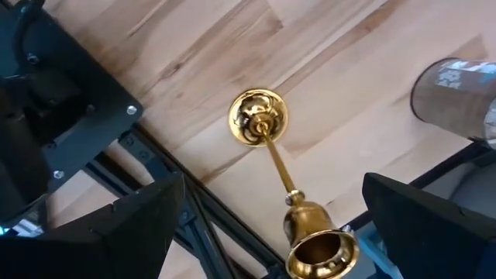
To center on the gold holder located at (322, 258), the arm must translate right.
